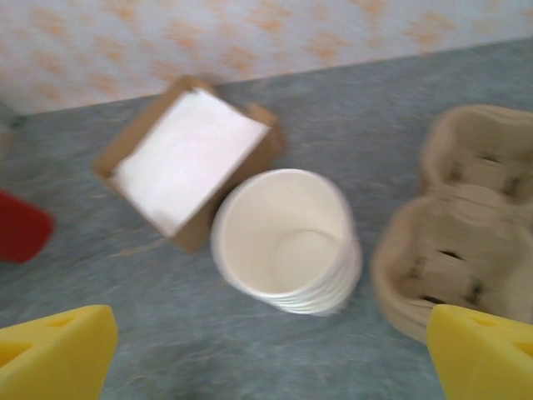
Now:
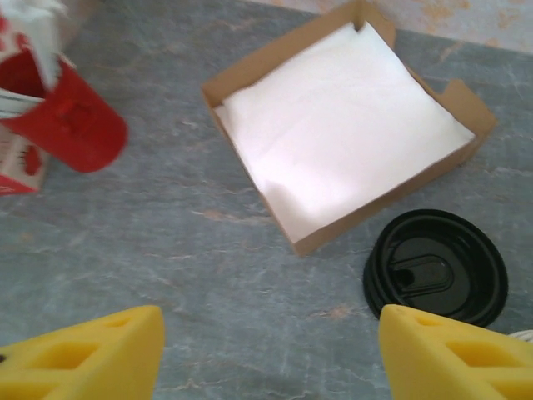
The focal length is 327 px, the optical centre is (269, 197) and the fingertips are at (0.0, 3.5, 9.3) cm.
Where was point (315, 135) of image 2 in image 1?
[179, 168]
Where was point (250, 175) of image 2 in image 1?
[140, 211]
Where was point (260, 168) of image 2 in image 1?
[147, 204]
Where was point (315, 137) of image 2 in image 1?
[179, 169]
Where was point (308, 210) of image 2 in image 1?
[184, 216]
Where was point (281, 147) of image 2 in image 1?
[159, 184]
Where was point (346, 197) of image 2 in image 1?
[206, 196]
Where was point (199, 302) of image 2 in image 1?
[130, 316]
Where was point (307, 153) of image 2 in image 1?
[177, 181]
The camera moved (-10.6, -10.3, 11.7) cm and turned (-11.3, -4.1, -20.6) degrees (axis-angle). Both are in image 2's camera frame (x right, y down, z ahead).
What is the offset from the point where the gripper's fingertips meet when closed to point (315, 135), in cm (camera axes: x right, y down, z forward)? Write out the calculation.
In image 1: (179, 168)
Lens distortion: small
Without the rotation = (179, 168) rotated by (11.3, 4.1, 20.6) degrees = (228, 76)
Shift in x = 228 - 315 = -87 px
Pixels from centre = 228 - 269 = -41 px
Depth = (focal length * move right - pixels from centre * move ahead) / shift = (327 * (-10.6) - (-41) * 11.7) / (-87) = (-3466.2 - (-479.7)) / (-87) = -2986.5 / (-87) = 34.3 cm
Right of the camera = (x - centre x) * depth / focal length = (315 - 269) * 34.3 / 327 = 4.8 cm
Down from the camera = (y - centre y) * depth / focal length = (135 - 197) * 34.3 / 327 = -6.5 cm
From the fingertips = (right, down, depth) - fingertips = (4.8, -6.5, 34.3) - (0.0, 3.5, 9.3) = (4.8, -10.0, 25.0) cm
Between the fingers? no
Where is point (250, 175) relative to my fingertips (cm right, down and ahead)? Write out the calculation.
In image 1: (140, 211)
Lens distortion: small
Without the rotation = (140, 211) rotated by (11.3, 4.1, 20.6) degrees = (178, 105)
Shift in x = 178 - 250 = -72 px
Pixels from centre = 178 - 269 = -91 px
Depth = (focal length * move right - pixels from centre * move ahead) / shift = (327 * (-10.6) - (-91) * 11.7) / (-72) = (-3466.2 - (-1064.7)) / (-72) = -2401.5 / (-72) = 33.4 cm
Right of the camera = (x - centre x) * depth / focal length = (250 - 269) * 33.4 / 327 = -1.9 cm
Down from the camera = (y - centre y) * depth / focal length = (175 - 197) * 33.4 / 327 = -2.2 cm
From the fingertips = (right, down, depth) - fingertips = (-1.9, -2.2, 33.4) - (0.0, 3.5, 9.3) = (-1.9, -5.7, 24.1) cm
Between the fingers? no
